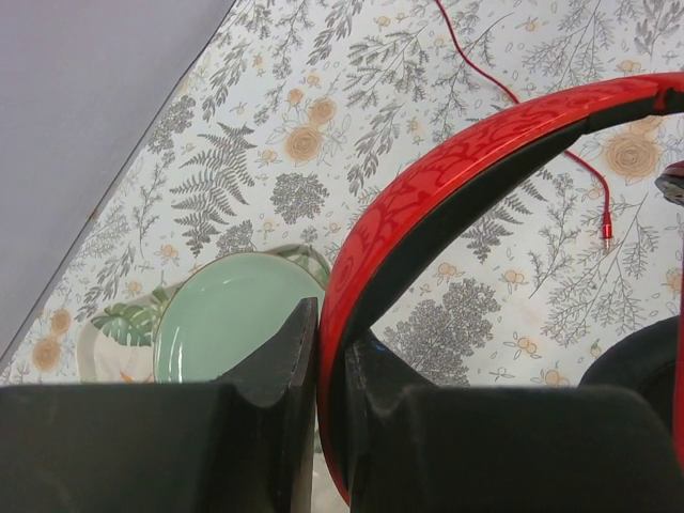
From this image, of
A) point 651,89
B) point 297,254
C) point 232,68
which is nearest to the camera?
point 651,89

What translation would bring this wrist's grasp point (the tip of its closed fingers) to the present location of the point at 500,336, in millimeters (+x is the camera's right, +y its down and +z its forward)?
(153, 51, 229)

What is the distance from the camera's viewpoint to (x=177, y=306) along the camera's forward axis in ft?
1.410

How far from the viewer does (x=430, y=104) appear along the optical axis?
429mm

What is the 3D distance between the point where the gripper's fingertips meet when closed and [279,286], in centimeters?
27.2

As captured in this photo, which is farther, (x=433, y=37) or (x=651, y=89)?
(x=433, y=37)

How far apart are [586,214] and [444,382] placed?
0.658 feet

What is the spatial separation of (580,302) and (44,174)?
0.558 m

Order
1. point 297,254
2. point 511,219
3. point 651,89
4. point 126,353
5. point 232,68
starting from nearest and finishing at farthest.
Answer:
1. point 651,89
2. point 511,219
3. point 297,254
4. point 126,353
5. point 232,68

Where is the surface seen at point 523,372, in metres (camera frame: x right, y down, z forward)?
(0.168, 0.099, 0.370)

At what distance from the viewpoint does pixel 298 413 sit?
80mm

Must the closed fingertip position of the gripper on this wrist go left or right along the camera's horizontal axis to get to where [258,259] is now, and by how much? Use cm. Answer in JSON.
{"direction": "left", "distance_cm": 7.4}

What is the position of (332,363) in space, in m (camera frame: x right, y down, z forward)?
(0.000, 0.026, 0.106)

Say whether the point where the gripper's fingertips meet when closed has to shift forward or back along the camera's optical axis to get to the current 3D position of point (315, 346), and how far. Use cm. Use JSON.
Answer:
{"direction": "back", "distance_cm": 3.7}

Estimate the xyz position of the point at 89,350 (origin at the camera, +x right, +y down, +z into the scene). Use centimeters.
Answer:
(-27.4, 10.1, 46.6)

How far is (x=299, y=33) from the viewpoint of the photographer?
479mm

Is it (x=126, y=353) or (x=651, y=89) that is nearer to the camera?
(x=651, y=89)

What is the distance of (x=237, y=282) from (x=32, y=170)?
0.832 feet

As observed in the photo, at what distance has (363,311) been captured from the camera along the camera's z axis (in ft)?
0.343

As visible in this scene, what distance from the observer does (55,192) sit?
474 mm

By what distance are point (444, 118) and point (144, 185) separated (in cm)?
34.8

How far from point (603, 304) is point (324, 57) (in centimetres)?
37.7

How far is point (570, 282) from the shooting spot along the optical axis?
14.66 inches

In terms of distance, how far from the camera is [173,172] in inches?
19.23

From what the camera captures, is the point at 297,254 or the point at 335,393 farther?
the point at 297,254

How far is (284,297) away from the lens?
414 mm

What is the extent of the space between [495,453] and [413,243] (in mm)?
70
